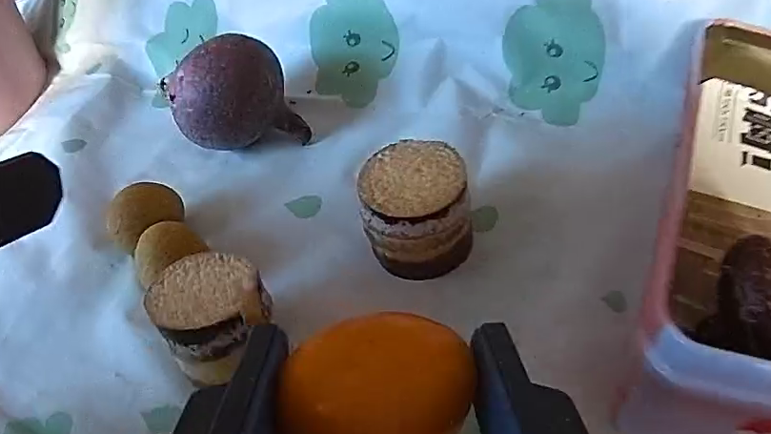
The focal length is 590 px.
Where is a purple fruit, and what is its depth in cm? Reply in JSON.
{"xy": [222, 89], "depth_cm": 21.6}
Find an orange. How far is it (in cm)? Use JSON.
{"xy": [375, 395], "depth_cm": 9.8}
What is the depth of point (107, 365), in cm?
16.8
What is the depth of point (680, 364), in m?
0.10
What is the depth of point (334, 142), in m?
0.24
